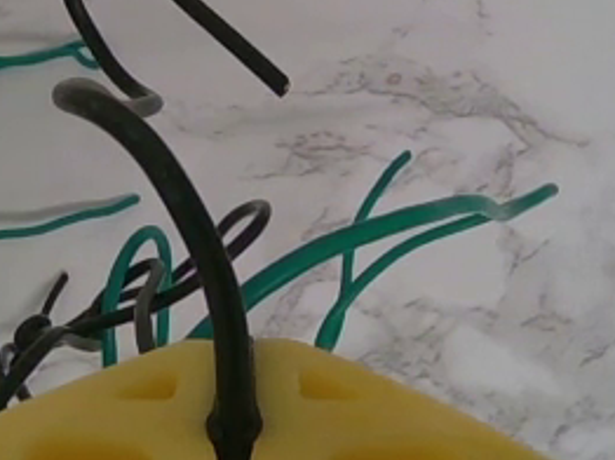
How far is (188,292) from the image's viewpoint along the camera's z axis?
286mm

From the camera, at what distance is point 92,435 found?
7.4 centimetres

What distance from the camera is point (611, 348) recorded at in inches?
12.76

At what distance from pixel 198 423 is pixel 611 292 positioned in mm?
273

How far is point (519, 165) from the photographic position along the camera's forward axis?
0.321 meters

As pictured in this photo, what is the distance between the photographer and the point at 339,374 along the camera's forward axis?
0.282 ft

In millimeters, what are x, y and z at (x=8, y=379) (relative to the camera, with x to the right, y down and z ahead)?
(-89, 44, 272)

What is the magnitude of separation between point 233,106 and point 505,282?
0.108 meters

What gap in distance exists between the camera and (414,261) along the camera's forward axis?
311 mm

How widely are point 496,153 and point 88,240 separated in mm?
141

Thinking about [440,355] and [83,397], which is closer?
[83,397]

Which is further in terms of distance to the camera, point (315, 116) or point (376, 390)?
point (315, 116)

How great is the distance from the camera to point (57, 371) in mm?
283

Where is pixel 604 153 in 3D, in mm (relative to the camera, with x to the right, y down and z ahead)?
(103, -27, 328)

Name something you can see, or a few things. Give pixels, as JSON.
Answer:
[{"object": "black cable", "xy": [174, 195]}]

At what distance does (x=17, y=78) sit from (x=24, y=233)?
0.163 feet

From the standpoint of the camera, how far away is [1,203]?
282 mm
